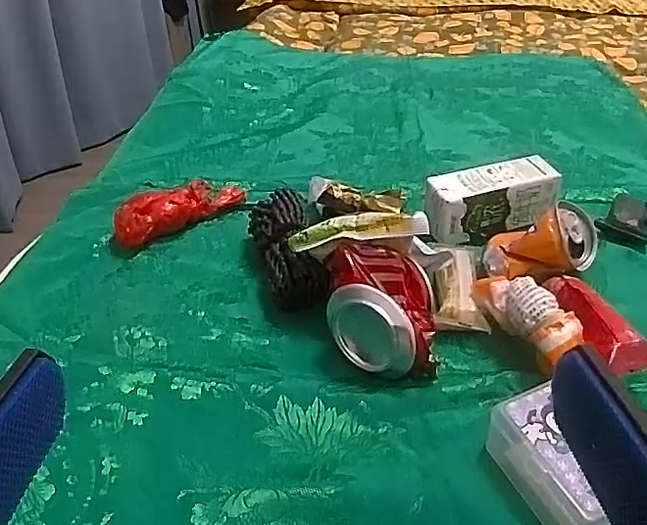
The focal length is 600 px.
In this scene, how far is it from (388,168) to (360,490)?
1.235ft

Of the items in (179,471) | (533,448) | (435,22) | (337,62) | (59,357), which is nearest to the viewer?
(533,448)

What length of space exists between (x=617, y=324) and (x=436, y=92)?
50.5 centimetres

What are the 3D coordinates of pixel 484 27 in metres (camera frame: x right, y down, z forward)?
(0.312, -0.441, 1.055)

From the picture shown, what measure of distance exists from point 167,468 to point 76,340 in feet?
0.46

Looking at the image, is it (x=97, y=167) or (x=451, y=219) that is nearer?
(x=451, y=219)

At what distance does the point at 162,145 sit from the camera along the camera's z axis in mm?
689

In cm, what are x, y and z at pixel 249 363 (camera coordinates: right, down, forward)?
(-4.8, 6.7, 38.9)

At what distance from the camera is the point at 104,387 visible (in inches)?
14.60

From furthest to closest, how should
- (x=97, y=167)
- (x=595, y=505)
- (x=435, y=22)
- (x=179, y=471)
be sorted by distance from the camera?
(x=97, y=167), (x=435, y=22), (x=179, y=471), (x=595, y=505)

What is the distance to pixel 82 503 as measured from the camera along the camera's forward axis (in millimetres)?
295

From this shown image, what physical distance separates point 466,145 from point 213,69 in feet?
1.25

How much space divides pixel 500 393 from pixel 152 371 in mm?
222

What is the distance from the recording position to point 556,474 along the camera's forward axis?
264 mm

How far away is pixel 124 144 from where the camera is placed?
69.5 centimetres

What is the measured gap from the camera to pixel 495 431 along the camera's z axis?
0.30 metres

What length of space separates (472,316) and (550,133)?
372 mm

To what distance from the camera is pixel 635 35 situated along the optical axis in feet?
3.39

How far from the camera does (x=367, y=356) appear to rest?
368 millimetres

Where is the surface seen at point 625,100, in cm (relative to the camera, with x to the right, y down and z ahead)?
(40.7, -20.7, 71.1)

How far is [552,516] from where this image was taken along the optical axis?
262 millimetres

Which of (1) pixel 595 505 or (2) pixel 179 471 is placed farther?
(2) pixel 179 471

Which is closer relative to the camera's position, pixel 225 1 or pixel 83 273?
pixel 83 273
